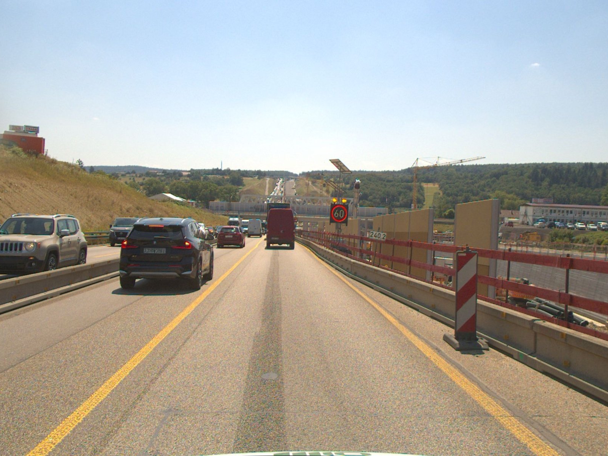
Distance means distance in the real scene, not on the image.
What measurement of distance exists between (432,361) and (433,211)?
27.4 meters

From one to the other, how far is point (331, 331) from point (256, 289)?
228 inches

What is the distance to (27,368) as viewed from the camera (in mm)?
6360

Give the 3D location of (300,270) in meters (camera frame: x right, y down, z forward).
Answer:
(-0.14, 1.40, 21.27)

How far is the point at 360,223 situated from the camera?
63.8m

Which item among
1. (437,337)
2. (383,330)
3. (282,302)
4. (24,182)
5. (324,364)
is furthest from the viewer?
(24,182)

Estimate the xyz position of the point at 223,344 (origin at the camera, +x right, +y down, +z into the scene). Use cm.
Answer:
(-103, 143, 788)

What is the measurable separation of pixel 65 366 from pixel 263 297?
673 cm

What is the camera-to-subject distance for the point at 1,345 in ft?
24.7

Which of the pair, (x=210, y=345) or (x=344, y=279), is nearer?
(x=210, y=345)

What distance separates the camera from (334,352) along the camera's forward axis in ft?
24.4

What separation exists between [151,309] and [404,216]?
3126cm

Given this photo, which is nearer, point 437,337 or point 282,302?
point 437,337

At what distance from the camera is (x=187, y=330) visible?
8.74 metres

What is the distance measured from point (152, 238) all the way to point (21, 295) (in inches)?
116

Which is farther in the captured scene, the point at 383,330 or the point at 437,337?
the point at 383,330

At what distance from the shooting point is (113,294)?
13186 mm

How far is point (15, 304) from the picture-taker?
10493 millimetres

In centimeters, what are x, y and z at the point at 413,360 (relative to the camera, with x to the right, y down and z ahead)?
(128, 147, 720)

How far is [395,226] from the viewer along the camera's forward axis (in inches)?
1710

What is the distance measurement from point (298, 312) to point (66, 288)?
214 inches

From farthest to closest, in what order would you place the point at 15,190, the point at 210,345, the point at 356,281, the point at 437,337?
1. the point at 15,190
2. the point at 356,281
3. the point at 437,337
4. the point at 210,345

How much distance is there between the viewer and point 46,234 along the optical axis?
54.7ft
